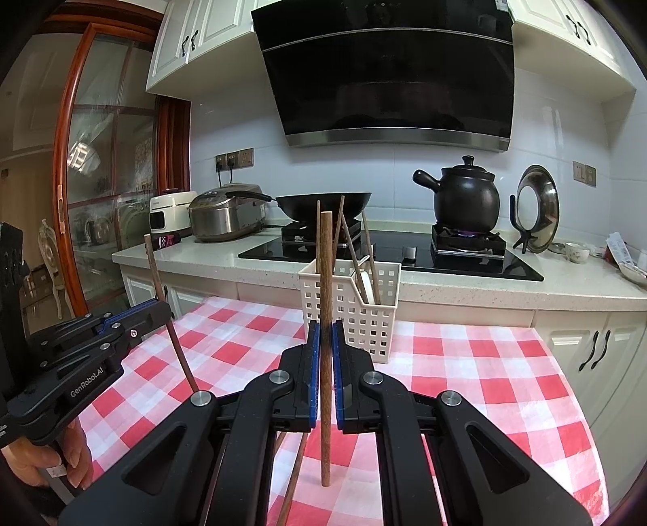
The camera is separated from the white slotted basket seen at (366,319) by 36cm.
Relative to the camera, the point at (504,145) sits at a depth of 68cm.
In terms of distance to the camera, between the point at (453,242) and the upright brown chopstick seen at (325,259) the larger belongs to the point at (453,242).
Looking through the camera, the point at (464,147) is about 81cm away.
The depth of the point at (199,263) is 63cm.
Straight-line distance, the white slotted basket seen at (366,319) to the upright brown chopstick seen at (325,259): 27cm.
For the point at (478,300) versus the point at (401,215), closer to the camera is the point at (478,300).
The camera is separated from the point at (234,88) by 103cm.
